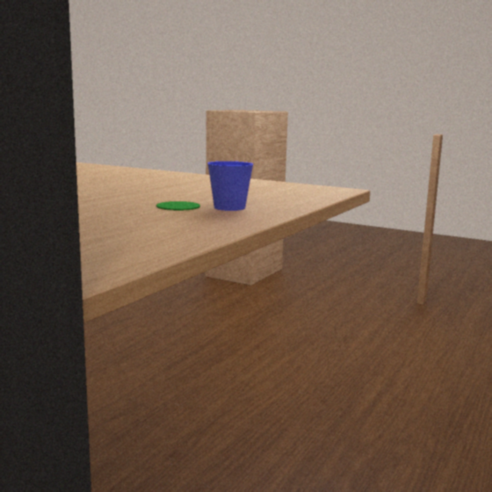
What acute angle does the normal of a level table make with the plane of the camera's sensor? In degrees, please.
14
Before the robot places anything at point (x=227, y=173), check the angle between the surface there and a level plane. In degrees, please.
81
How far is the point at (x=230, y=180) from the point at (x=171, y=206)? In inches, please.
5.1
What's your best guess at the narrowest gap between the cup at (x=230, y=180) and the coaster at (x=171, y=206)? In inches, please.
1.0
